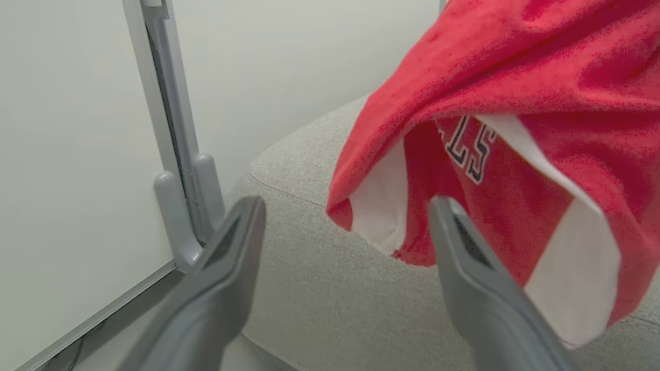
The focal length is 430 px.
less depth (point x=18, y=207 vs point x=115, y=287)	point x=18, y=207
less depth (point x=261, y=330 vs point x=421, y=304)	point x=421, y=304
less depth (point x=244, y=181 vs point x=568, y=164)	point x=568, y=164
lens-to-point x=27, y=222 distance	55.2 centimeters
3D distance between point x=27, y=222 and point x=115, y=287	17.7 centimeters
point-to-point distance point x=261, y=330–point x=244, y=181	18.0 centimeters
